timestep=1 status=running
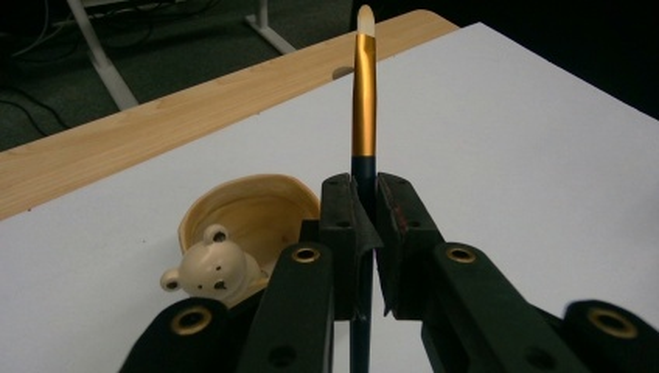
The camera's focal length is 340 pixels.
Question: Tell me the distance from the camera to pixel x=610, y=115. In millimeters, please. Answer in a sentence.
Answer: I'd say 398 mm.

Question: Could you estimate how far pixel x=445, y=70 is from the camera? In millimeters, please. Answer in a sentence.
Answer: The depth is 422 mm.

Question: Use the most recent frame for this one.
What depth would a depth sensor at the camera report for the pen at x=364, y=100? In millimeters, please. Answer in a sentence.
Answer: It's roughly 98 mm from the lens.

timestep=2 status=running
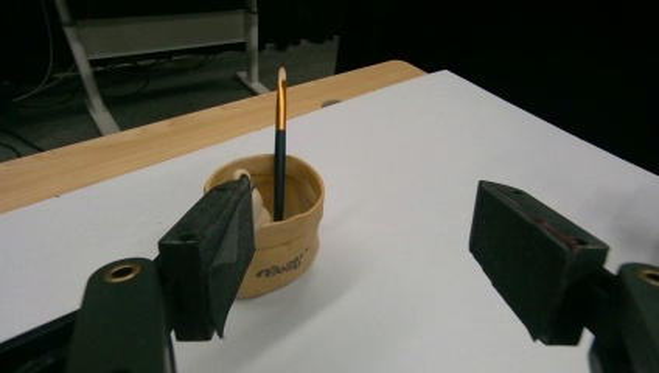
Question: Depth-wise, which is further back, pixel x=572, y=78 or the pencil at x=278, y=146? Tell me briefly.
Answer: Pixel x=572, y=78.

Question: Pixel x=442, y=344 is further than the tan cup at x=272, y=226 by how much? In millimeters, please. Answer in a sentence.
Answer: Depth difference is 40 mm.

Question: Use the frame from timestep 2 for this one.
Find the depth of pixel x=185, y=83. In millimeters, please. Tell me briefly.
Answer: 1817 mm, roughly.

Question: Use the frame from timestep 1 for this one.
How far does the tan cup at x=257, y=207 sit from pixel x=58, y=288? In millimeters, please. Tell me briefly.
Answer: Around 145 mm.

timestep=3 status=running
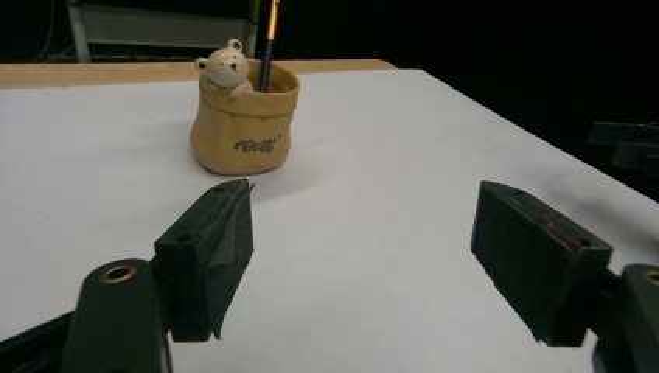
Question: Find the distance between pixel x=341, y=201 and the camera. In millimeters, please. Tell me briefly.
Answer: 298 mm from the camera.

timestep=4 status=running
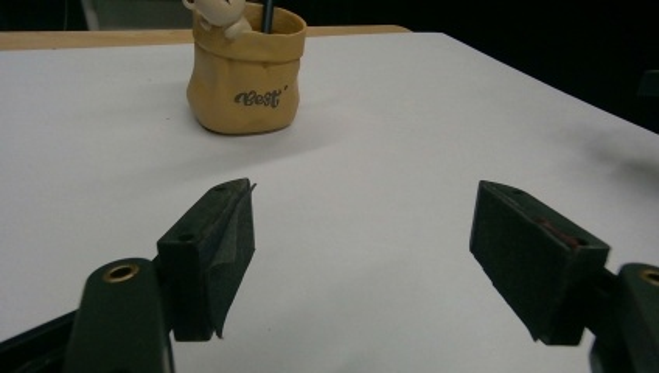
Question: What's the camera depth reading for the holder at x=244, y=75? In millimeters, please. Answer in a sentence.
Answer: The camera is 226 mm from the holder at x=244, y=75.

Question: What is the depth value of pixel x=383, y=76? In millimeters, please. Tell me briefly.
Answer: Maybe 411 mm.

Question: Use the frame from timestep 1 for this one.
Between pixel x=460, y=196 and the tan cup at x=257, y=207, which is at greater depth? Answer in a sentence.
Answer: I think pixel x=460, y=196.

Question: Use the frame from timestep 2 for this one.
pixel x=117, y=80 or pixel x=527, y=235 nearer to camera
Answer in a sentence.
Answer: Pixel x=527, y=235 is nearer the lens.

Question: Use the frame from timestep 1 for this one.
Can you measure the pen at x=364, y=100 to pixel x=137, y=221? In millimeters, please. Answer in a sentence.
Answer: They're about 230 mm apart.

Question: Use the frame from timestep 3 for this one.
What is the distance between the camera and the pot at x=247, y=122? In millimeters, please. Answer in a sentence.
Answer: Its depth is about 257 mm.

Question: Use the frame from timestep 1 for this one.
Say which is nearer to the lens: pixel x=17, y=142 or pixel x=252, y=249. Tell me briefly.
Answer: Going with pixel x=252, y=249.

